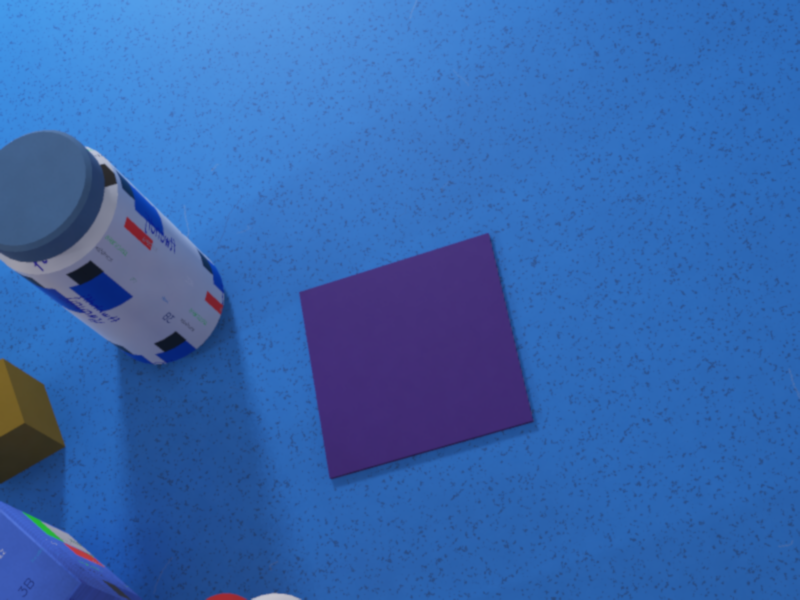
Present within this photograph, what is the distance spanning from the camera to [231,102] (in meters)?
0.770

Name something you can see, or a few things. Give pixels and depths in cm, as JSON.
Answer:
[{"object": "tile", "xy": [413, 357], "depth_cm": 67.4}]

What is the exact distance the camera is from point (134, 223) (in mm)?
630

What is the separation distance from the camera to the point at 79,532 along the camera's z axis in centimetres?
69.5

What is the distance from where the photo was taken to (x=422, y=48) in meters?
0.745

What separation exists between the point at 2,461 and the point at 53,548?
93 millimetres

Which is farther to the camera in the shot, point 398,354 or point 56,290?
point 398,354

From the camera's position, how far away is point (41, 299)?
75.8 cm

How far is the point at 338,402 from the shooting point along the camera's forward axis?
2.221 feet

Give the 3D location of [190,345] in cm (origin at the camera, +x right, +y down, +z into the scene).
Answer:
(-10.4, 2.3, 70.4)

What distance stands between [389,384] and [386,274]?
0.189 ft

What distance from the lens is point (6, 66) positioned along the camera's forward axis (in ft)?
2.727

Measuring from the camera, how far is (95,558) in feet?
2.244

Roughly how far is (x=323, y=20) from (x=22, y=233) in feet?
0.797

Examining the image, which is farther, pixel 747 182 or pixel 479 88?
pixel 479 88

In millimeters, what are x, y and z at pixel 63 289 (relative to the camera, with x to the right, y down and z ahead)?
(-149, -5, 629)

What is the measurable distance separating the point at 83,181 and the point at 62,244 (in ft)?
0.092

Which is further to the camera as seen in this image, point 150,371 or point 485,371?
point 150,371
